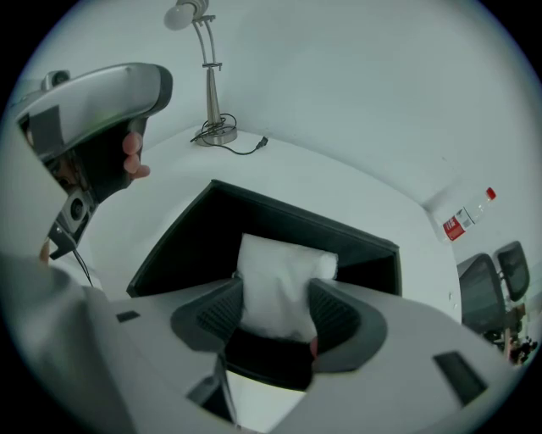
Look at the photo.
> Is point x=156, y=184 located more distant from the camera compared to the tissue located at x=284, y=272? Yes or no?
Yes
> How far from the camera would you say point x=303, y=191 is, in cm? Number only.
26.6
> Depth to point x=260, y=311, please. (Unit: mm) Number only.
94
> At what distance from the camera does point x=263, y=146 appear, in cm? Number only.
37.1
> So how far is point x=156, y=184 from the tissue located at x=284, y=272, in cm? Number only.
34.9
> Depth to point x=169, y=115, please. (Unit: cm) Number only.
37.9
